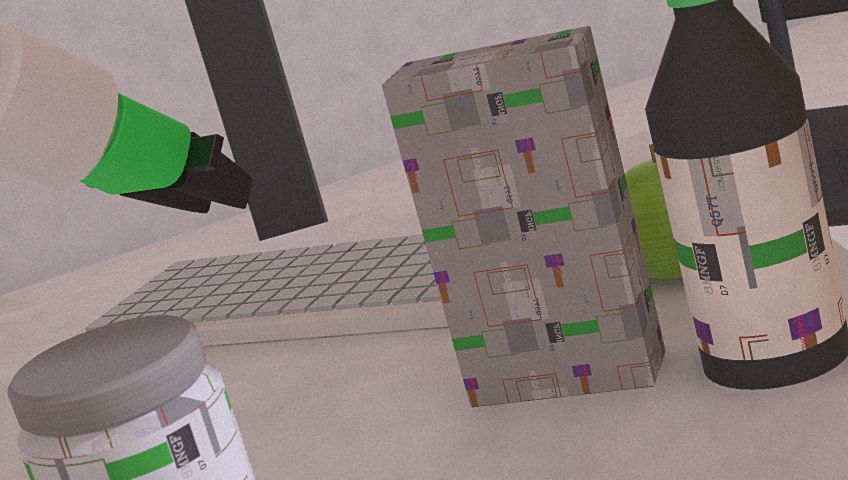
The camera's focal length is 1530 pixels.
**Question:** How far is point (323, 57) from where the picture was taken? No need to be exact.
**Answer:** 171 inches

**Question:** Give the depth of the box at (528, 219) relative to the camera. No need to be exact.
**Answer:** 28 inches

**Question:** Which of the two, point (639, 198) or the jar at (127, 407), is further from the camera?
**Answer:** point (639, 198)

**Question:** what depth is point (447, 299) at
No need to be exact.
**Answer:** 29 inches

**Question:** Of point (520, 189) and point (269, 266), which has the smaller depth?
**Answer:** point (520, 189)

**Question:** Could you estimate how far point (101, 162) is from the camera? No need to be exact.
**Answer:** 31 inches

**Question:** i need the depth for point (94, 139)
No need to be exact.
**Answer:** 30 inches

